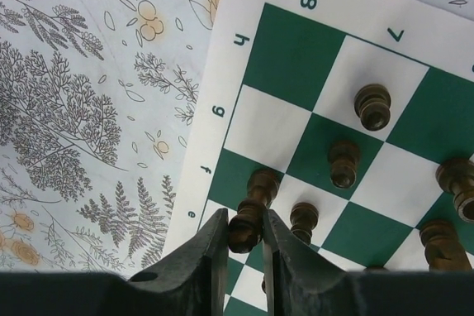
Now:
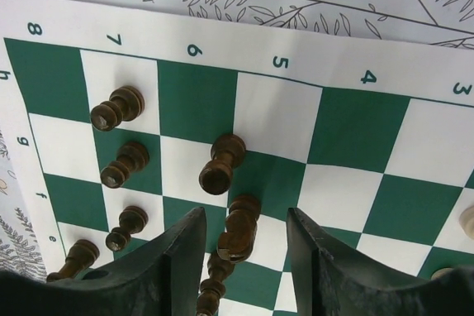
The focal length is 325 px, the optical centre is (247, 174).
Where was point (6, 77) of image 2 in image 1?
[241, 42]
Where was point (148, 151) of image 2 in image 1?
[360, 154]
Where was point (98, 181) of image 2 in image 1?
[283, 170]
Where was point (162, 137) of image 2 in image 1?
[385, 144]
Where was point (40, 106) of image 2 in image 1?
[262, 80]
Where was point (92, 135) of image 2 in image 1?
[306, 123]
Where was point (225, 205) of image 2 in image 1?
[412, 224]
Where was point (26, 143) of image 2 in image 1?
[221, 114]
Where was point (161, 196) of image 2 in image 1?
[347, 201]
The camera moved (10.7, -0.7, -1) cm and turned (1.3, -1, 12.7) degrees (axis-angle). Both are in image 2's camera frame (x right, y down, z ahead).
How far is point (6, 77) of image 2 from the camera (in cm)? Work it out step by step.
In image 1: (241, 42)
Lens distortion: small
With the camera's turn undone = (241, 42) rotated by (-1.3, 1, -12.7) degrees = (219, 54)
Shift in x = 219 - 6 = 213 px
Pixels from centre = 219 - 247 = -28 px
Depth = (focal length * move right - pixels from centre * move ahead) / shift = (325 * 10.7 - (-28) * (-1)) / 213 = (3477.5 - 28) / 213 = 3449.5 / 213 = 16.2 cm
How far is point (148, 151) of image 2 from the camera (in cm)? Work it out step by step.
In image 1: (360, 154)
Lens distortion: small
With the camera's turn undone = (360, 154) rotated by (-1.3, 1, -12.7) degrees = (360, 136)
Shift in x = 360 - 148 = 212 px
Pixels from centre = 360 - 247 = 113 px
Depth = (focal length * move right - pixels from centre * move ahead) / shift = (325 * 10.7 - 113 * (-1)) / 212 = (3477.5 - (-113)) / 212 = 3590.5 / 212 = 16.9 cm
